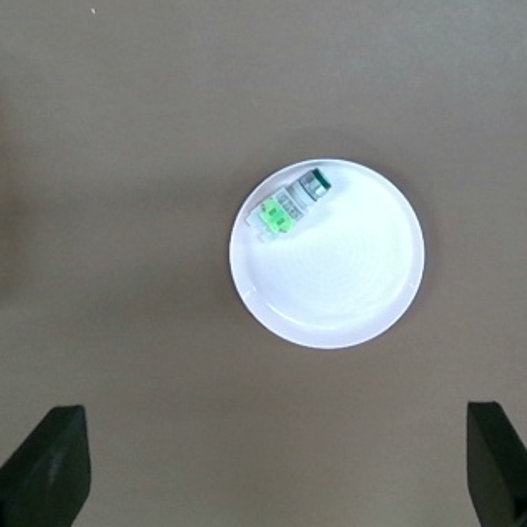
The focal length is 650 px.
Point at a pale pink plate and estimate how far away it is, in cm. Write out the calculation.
Location: (356, 288)
Opposite edges: (228, 254), (424, 254)
Size in the image = 424 − 228 = 196 px
Real size ≈ 18.6 cm
Depth = focal length × real size ÷ size in the image = 650 × 18.6 ÷ 196 = 61.7 cm
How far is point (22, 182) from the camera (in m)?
0.629
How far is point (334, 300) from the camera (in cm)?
62.7
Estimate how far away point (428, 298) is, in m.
0.626
